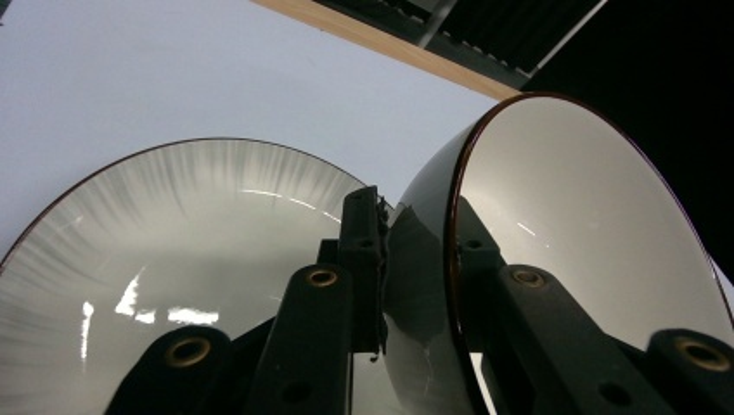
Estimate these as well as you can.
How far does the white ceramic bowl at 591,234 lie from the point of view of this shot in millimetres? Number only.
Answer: 176
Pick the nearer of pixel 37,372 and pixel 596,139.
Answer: pixel 37,372
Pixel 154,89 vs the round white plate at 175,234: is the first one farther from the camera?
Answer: yes
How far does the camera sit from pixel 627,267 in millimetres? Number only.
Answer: 170
